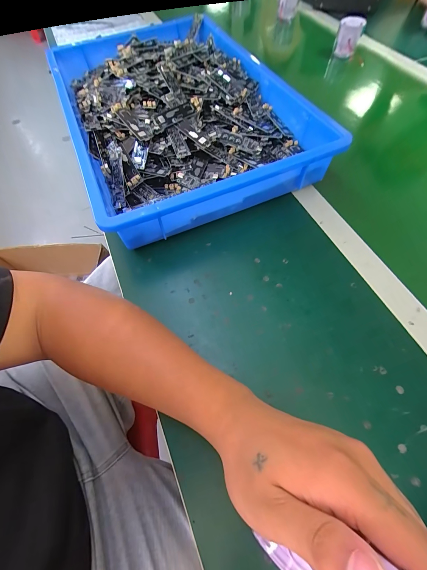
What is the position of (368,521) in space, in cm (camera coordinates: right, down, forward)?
(7.6, 11.6, 12.3)

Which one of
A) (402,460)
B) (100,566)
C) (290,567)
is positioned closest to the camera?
(290,567)

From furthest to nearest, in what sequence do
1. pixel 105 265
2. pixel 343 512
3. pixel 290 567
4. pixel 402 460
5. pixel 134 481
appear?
pixel 105 265, pixel 134 481, pixel 402 460, pixel 290 567, pixel 343 512

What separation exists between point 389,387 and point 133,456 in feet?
1.232

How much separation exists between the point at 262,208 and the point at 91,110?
37.7 centimetres

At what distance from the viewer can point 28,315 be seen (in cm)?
25.5

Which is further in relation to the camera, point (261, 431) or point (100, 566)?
point (100, 566)

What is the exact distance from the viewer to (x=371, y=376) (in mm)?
276

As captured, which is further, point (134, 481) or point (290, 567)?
point (134, 481)

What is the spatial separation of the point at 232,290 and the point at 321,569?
9.88 inches

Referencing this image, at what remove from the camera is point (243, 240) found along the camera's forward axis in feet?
1.214

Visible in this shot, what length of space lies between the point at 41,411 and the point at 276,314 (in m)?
0.317

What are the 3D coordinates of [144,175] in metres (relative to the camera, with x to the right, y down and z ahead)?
(-0.112, -0.176, 0.404)

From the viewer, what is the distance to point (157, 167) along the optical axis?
0.412m

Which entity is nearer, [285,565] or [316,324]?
[285,565]

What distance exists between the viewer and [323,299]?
319 millimetres

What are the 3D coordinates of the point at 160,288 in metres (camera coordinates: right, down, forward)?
(-0.072, 0.004, 0.341)

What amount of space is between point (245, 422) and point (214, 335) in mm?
128

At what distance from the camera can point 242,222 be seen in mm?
386

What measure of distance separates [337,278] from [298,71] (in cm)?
99.2

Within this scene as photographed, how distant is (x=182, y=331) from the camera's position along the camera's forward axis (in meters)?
0.308

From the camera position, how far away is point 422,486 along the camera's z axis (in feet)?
0.755

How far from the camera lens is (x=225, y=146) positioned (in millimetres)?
443
